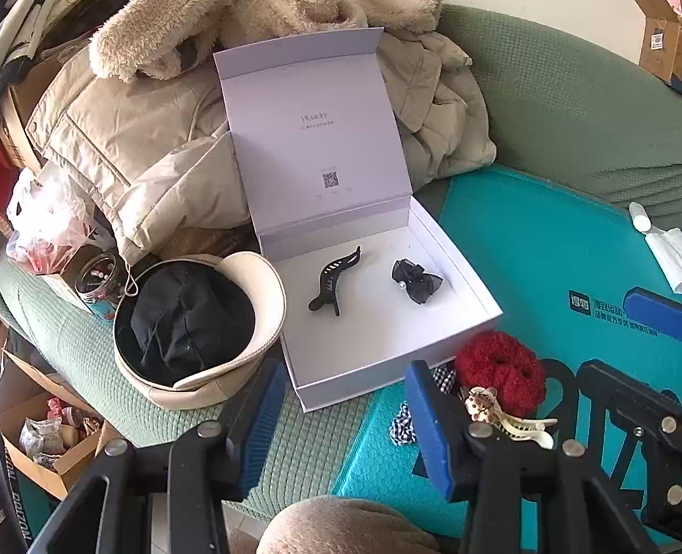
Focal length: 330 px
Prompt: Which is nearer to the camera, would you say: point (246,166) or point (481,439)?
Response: Point (481,439).

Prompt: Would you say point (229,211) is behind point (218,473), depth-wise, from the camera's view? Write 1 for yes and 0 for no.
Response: 1

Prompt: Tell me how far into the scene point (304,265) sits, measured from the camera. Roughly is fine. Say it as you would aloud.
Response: Five hundred twenty-two millimetres.

